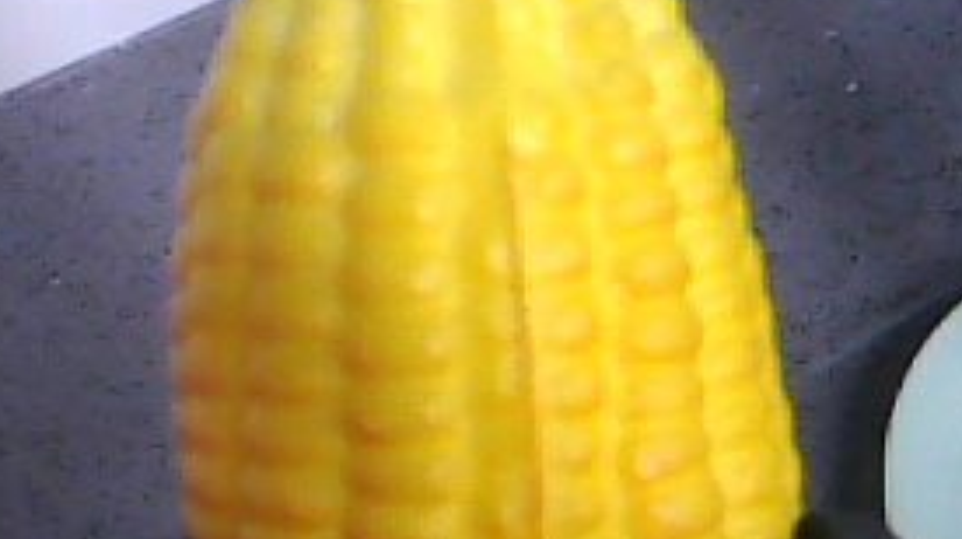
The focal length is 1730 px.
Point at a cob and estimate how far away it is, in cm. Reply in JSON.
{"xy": [491, 460], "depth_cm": 9.6}
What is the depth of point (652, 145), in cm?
10.3
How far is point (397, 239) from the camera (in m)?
0.10
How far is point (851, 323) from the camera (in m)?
0.52
